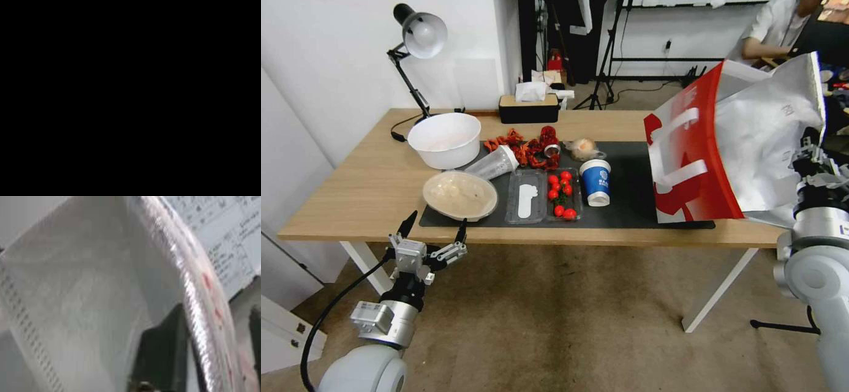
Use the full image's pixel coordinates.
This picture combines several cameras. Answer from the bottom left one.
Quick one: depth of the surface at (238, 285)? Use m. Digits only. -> 2.5
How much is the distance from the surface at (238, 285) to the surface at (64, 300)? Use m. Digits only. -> 2.5
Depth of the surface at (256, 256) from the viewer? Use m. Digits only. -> 2.5
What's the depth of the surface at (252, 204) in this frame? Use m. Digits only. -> 2.5
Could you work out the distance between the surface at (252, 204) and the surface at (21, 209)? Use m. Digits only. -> 1.9
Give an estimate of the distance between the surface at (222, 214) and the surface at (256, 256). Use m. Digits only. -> 0.4
